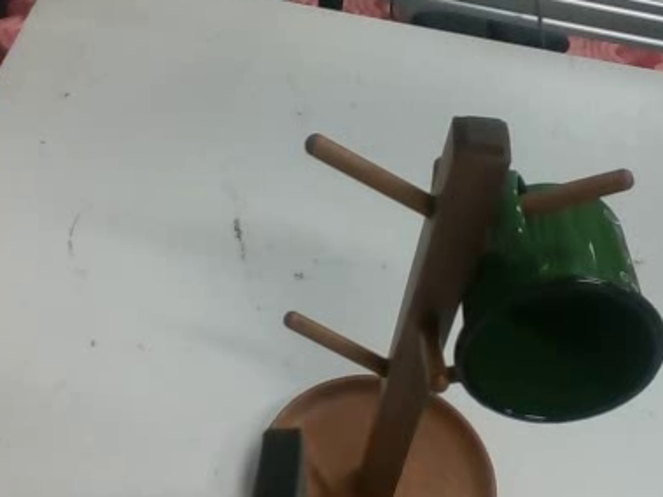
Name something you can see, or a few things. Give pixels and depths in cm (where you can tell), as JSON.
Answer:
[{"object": "green mug", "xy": [558, 307]}, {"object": "wooden mug rack", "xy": [429, 307], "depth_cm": 48.7}]

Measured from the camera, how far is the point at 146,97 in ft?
2.812

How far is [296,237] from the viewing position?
782 mm

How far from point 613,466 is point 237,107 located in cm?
40.5

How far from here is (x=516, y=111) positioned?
0.898 m

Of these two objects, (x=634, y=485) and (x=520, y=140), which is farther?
(x=520, y=140)

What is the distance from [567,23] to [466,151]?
0.800 m

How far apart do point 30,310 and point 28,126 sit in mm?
174

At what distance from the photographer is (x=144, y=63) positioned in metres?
0.881

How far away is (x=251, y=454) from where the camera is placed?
66.7 cm

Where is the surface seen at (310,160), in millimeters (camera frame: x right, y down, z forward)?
(-17, -70, 834)

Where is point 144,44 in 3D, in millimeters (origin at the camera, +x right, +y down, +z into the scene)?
(-156, -171, 896)

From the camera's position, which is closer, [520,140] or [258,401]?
[258,401]

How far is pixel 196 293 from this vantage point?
74.1 cm

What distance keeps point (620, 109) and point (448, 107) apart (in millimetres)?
154

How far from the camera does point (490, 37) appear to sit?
4.070 ft

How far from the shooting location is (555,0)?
1.130 metres

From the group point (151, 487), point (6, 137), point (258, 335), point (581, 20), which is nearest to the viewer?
point (151, 487)
